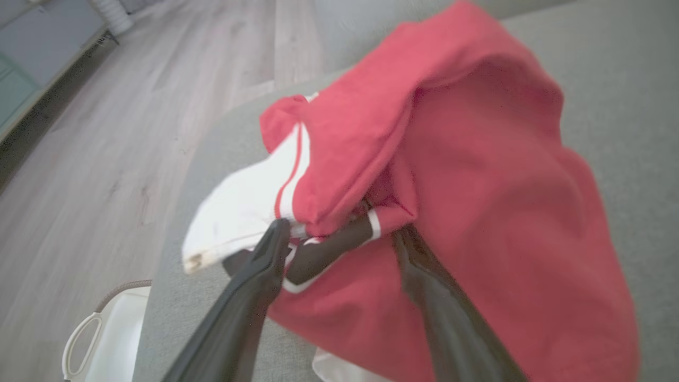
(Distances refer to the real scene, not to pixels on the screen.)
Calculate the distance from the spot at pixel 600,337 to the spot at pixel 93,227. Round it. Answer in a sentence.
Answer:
I get 49 inches.
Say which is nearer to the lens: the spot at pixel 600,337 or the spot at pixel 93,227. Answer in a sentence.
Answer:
The spot at pixel 600,337 sits closer.
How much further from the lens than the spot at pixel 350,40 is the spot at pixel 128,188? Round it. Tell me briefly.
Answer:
Roughly 18 inches.
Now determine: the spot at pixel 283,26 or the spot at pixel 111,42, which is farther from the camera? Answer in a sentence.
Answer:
The spot at pixel 111,42 is more distant.
